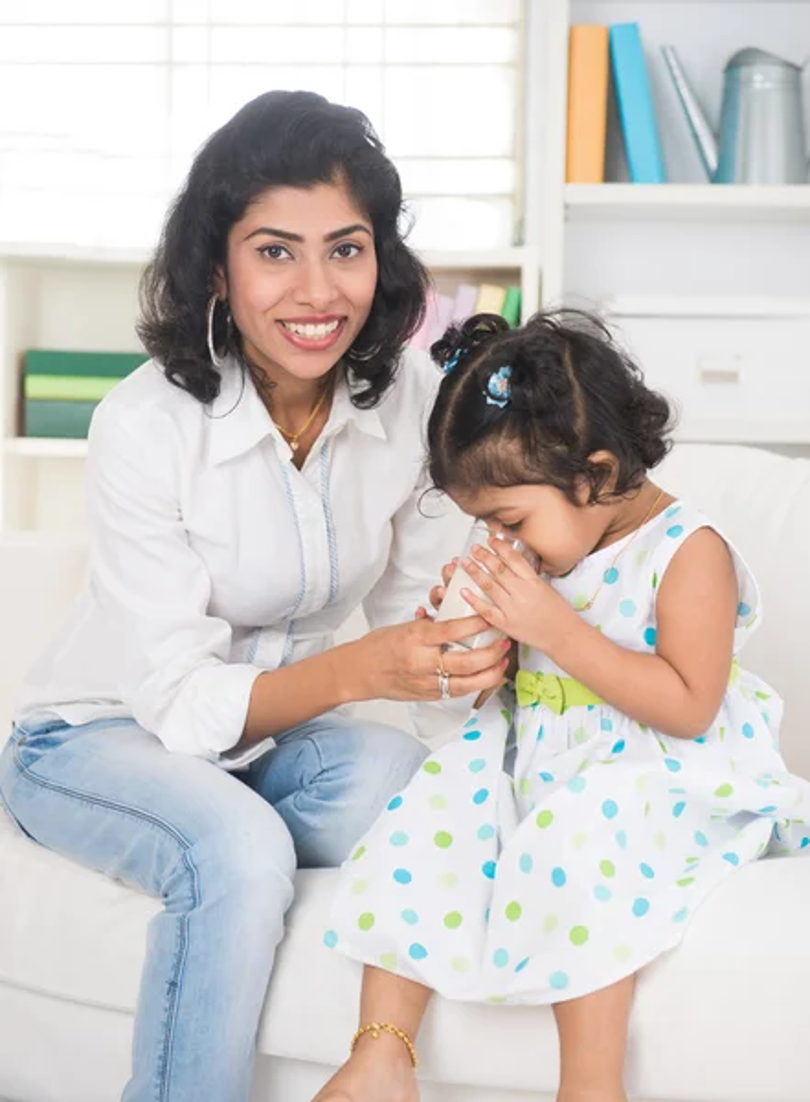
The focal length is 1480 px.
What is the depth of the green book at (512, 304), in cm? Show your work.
Edges: (512, 286), (511, 326)
Actual size ≈ 7.7 cm
Size in the image = √((512 - 511)² + (326 - 286)²) = 40 px
Distance = focal length · actual size / size in the image = 1480 · 7.7 / 40 = 284.9 cm
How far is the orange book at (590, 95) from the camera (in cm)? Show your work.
Edges: (589, 25), (585, 183)
Actual size ≈ 30.1 cm
Size in the image = √((589 - 585)² + (183 - 25)²) = 158 px
Distance = focal length · actual size / size in the image = 1480 · 30.1 / 158 = 281.9 cm
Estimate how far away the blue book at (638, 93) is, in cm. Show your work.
Edges: (621, 23), (649, 183)
Actual size ≈ 31.2 cm
Size in the image = √((649 - 621)² + (183 - 23)²) = 162 px
Distance = focal length · actual size / size in the image = 1480 · 31.2 / 162 = 285.0 cm
